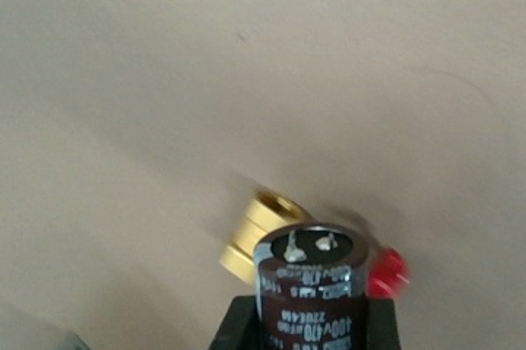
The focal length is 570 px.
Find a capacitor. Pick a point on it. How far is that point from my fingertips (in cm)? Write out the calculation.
Where the fingertips would meet: at (311, 349), depth: about 16.4 cm
Capacitor: at (310, 264), depth: about 14.2 cm
Forward = object depth - fingertip depth = 14.2 - 16.4 = -2.2 cm
Right of the fingertips: about 0.1 cm
Down from the fingertips: about -3.0 cm
Total distance = sqrt(forward^2 + right^2 + down^2) = sqrt((-2.2)^2 + 0.1^2 + (-3.0)^2) = 3.7 cm
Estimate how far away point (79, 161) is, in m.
0.258
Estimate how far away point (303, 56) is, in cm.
24.6
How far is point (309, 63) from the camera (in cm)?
24.6
